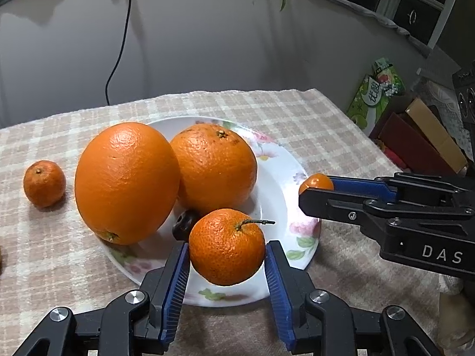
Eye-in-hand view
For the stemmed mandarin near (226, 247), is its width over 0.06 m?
no
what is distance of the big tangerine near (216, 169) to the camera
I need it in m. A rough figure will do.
0.17 m
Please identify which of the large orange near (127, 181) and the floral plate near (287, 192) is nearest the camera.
the large orange
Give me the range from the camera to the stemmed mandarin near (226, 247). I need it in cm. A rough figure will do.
11 cm
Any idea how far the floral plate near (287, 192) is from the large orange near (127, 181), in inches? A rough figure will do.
5 in
